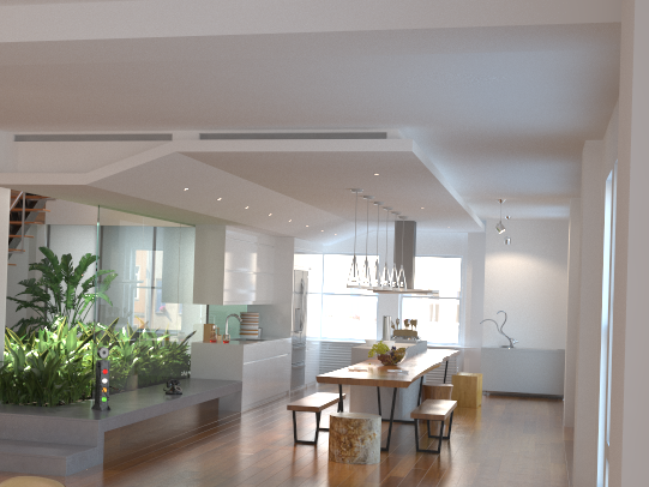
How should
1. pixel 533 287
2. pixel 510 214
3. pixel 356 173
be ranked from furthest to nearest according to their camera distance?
pixel 533 287, pixel 510 214, pixel 356 173

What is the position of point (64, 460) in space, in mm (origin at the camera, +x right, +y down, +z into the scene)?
(-2006, 1671, 8048)

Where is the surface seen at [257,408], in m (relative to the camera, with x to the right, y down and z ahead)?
(-0.84, 2.07, 13.27)

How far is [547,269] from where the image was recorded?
16.7m

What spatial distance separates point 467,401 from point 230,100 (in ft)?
28.1

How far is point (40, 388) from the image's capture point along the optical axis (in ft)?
30.9

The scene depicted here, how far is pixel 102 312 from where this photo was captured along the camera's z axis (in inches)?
408

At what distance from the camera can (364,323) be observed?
703 inches

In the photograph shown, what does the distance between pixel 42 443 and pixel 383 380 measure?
313 centimetres

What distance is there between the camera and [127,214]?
1095cm

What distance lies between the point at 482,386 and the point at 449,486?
26.6 ft

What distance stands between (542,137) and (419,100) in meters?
1.77

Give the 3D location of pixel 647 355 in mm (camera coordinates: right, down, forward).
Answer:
(1042, 365, 3526)

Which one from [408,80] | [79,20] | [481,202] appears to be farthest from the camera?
[481,202]

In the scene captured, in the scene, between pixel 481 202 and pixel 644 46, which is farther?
pixel 481 202

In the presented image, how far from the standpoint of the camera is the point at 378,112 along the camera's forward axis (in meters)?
7.17

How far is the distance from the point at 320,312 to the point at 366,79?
11.5 m

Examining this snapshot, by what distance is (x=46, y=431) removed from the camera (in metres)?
8.72

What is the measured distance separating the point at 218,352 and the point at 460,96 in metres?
7.10

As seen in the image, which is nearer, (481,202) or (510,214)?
(481,202)

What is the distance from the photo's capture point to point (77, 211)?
14.0m

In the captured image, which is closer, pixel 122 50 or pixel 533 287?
pixel 122 50

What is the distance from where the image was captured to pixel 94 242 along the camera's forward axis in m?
14.1
